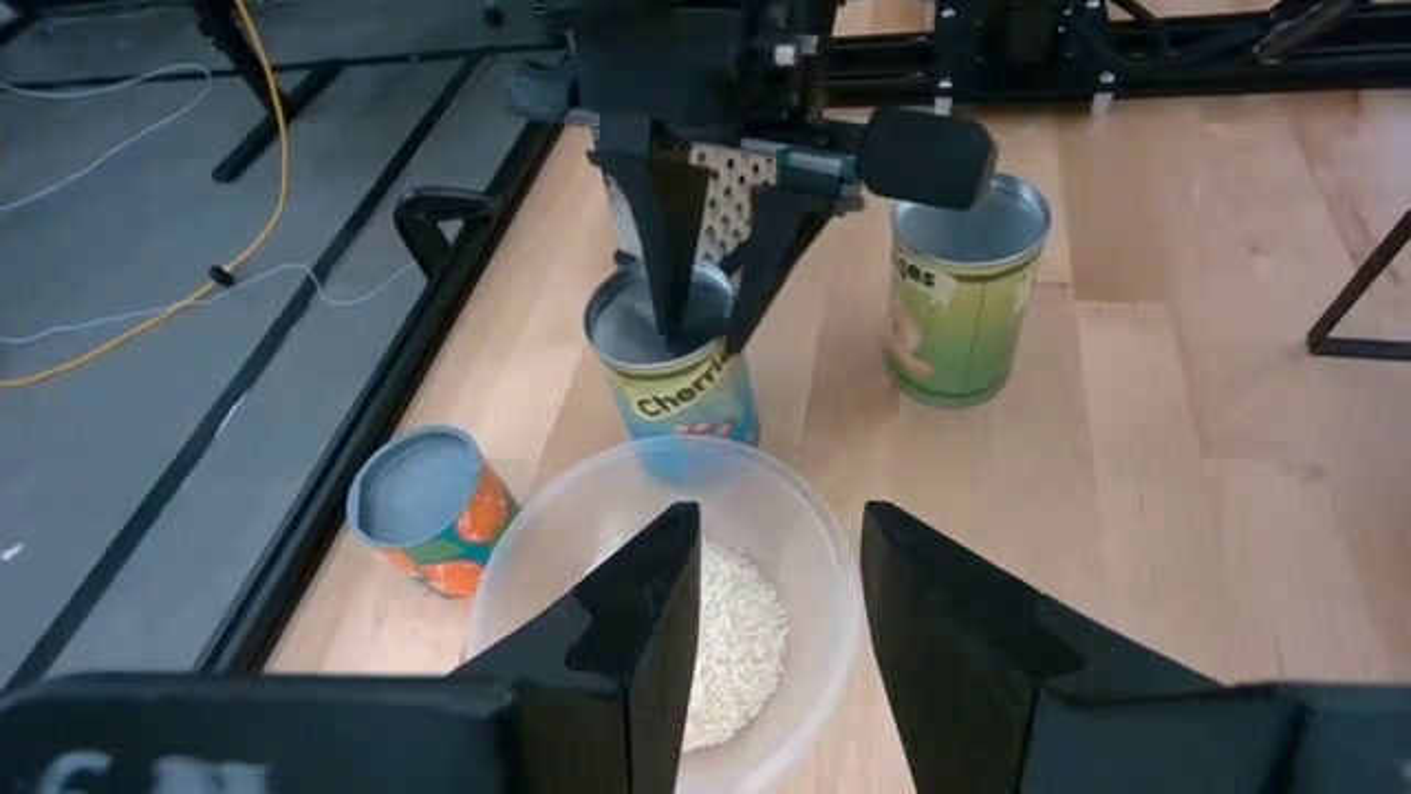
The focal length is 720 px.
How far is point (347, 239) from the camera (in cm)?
209.8
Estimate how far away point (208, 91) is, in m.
2.914
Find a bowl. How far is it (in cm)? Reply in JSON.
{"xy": [766, 514], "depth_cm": 32.0}
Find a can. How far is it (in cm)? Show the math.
Location: (966, 252)
Edges: (892, 286), (1031, 293)
Span in the image = √((1031 - 892)² + (293 - 286)²) = 139 px
True span ≈ 6.0 cm
Depth = focal length · true span / span in the image = 720 · 6.0 / 139 = 31.1 cm
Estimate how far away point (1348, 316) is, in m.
0.364
